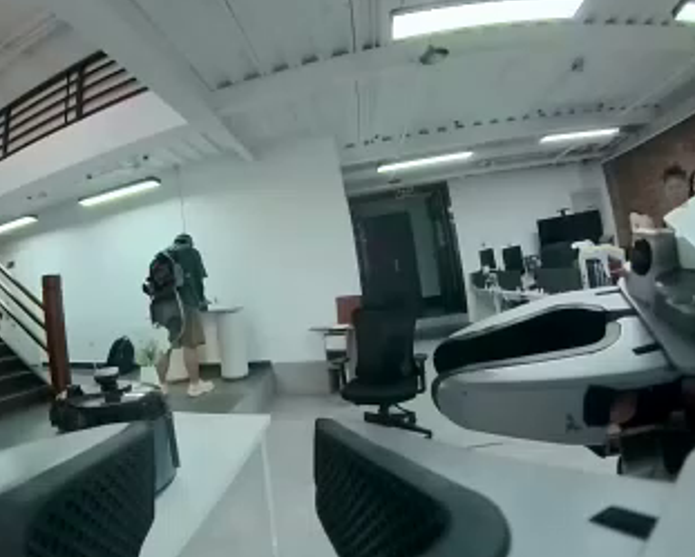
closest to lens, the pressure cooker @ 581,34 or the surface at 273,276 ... not found
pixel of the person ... 175,294
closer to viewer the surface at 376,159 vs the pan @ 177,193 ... not found
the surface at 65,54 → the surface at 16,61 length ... 5 feet
